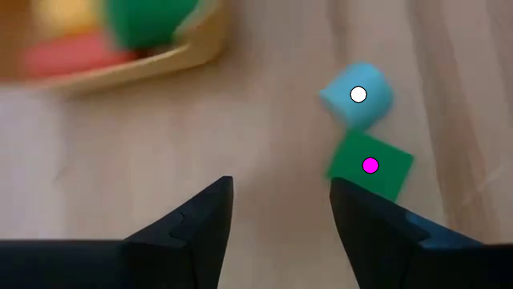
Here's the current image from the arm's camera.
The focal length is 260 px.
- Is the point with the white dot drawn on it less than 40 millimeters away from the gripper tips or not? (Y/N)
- N
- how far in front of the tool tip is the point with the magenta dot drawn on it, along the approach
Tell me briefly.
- Estimated 28 millimeters.
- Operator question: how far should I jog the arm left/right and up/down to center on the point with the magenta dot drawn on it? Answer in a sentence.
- Move 48 millimeters to the right and 0 millimeters up to align with the point with the magenta dot drawn on it.
